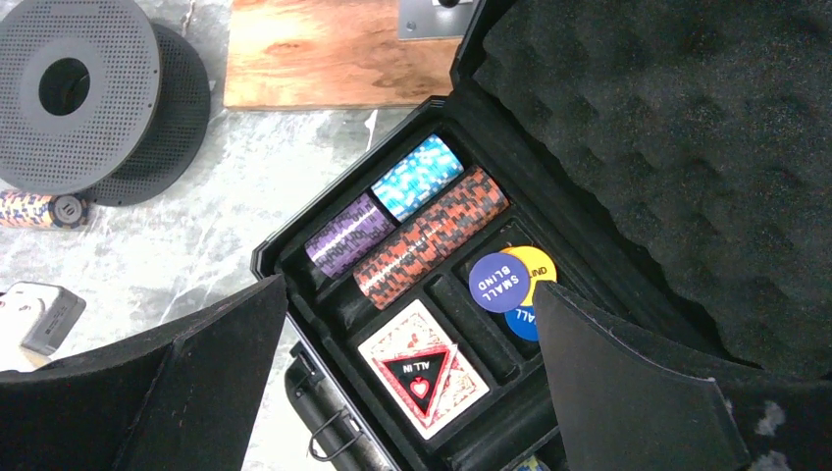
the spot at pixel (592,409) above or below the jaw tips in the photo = below
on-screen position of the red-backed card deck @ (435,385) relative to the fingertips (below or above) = below
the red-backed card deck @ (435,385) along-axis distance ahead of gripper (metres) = 0.04
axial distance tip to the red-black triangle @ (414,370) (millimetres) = 52
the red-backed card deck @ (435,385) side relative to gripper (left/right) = right
